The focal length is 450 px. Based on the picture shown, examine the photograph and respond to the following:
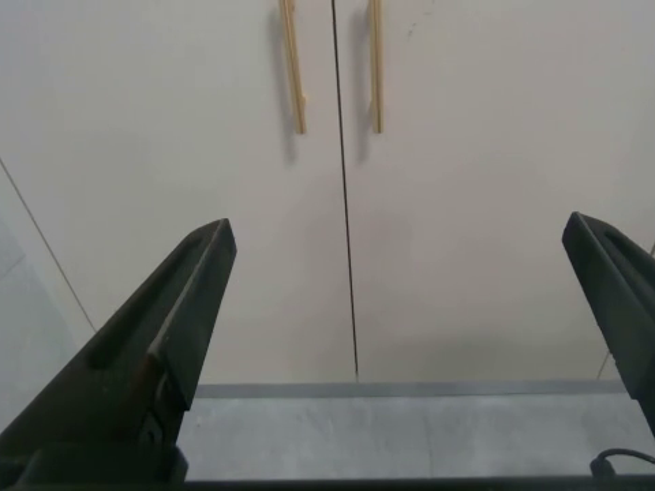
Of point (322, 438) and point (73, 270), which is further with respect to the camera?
point (322, 438)

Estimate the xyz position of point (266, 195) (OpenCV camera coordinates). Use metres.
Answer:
(-0.070, -0.058, 0.530)

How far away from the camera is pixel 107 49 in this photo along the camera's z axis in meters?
0.443

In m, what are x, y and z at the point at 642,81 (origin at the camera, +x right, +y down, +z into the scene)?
(0.322, -0.169, 0.428)

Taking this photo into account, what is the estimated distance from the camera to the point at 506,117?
18.12 inches

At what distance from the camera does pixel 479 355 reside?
68.5 centimetres

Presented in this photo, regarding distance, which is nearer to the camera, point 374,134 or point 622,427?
point 374,134

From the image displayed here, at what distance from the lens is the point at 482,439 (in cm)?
72.4

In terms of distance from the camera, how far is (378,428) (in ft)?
2.505

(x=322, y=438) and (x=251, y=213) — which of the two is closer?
(x=251, y=213)

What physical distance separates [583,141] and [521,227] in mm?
123

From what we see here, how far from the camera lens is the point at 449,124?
46.8 centimetres

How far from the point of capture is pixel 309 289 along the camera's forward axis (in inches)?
24.20

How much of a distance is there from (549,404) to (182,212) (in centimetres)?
68.7

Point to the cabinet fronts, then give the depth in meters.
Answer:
(481, 205), 0.524 meters

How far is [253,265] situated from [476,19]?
382 mm

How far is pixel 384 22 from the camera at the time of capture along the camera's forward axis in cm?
41.3

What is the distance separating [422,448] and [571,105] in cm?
56.9
